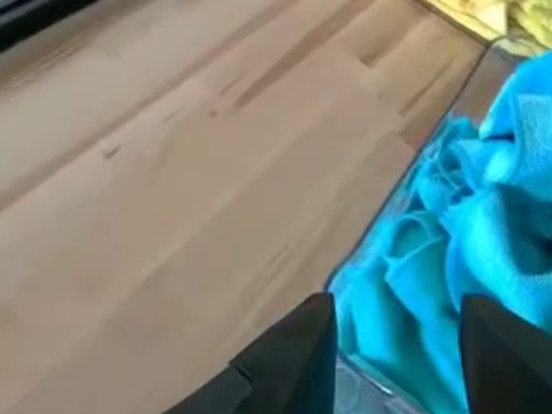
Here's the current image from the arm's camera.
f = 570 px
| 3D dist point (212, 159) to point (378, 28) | 0.206 m |
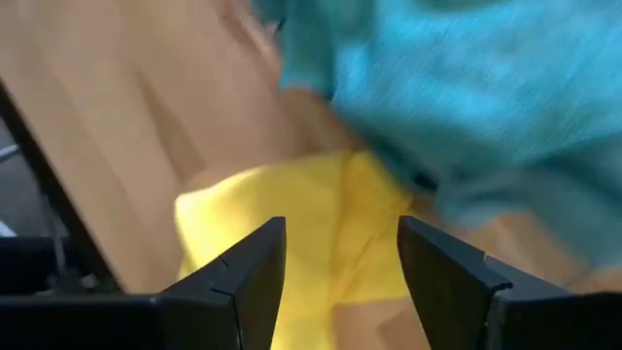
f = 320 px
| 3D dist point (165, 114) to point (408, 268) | 0.261 m |
